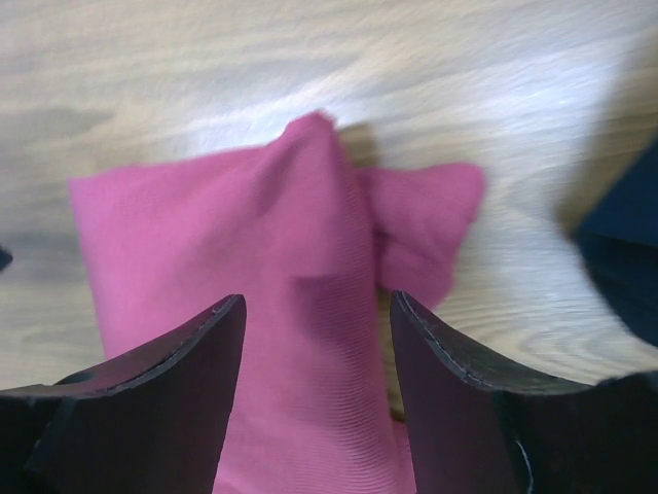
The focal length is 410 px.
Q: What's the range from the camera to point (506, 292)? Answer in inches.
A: ~7.2 in
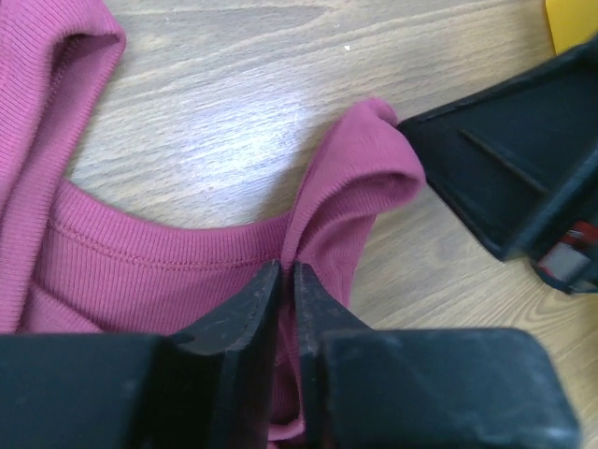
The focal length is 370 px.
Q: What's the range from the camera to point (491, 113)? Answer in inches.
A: ~5.1 in
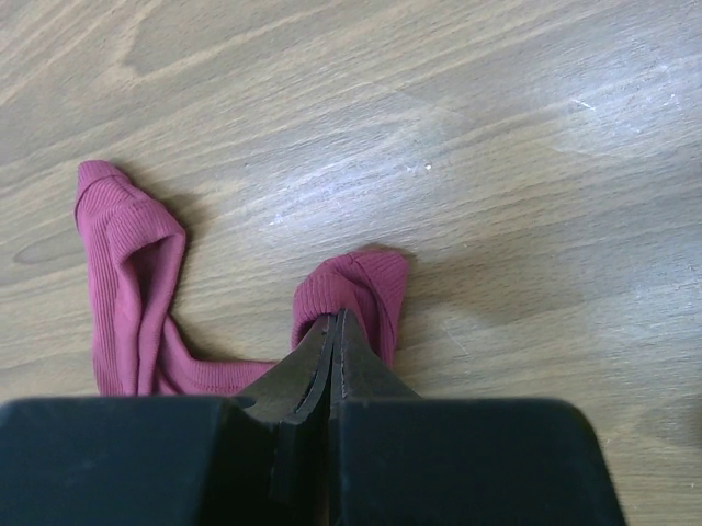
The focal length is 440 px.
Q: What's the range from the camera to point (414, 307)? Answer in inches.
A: ~7.4 in
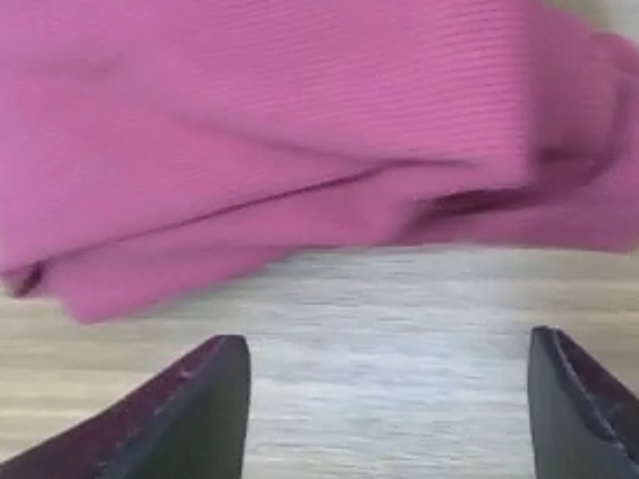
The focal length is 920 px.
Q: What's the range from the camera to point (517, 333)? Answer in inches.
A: ~8.7 in
